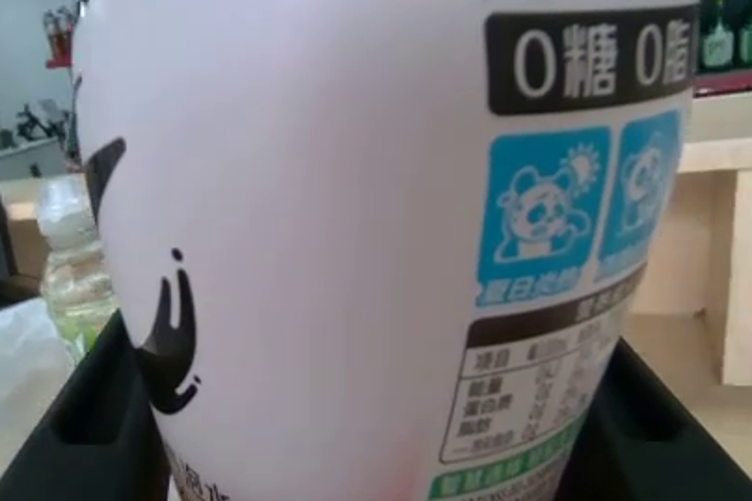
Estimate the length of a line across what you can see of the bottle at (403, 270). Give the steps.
True span ≈ 6.0 cm
Edge pixels: (110, 270), (644, 270)
Apparent span = 644 - 110 = 534 px
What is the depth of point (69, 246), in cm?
38.8
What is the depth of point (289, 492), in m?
0.07
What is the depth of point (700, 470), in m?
0.08
